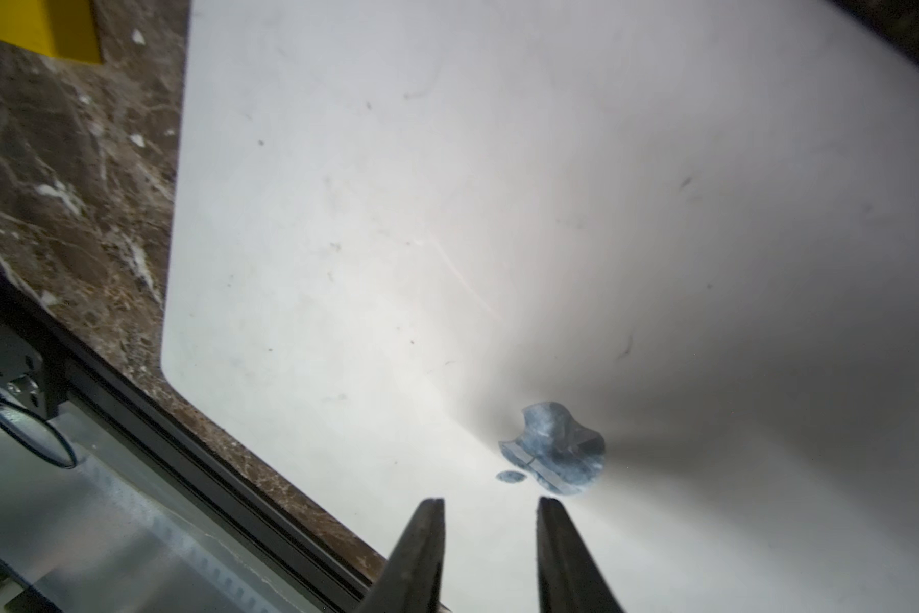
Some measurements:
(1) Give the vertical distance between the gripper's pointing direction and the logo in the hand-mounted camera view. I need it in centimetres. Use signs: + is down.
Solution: -0.6
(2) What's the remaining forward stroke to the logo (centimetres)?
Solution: 1.7
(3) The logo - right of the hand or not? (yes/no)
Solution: Yes.
